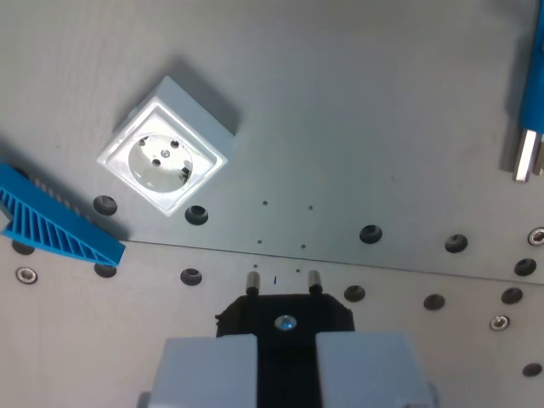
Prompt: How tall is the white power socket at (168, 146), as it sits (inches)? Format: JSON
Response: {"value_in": 2.0}

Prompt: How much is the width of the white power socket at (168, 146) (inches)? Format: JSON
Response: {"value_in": 2.5}

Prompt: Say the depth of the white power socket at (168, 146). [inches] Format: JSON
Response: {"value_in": 13.5}

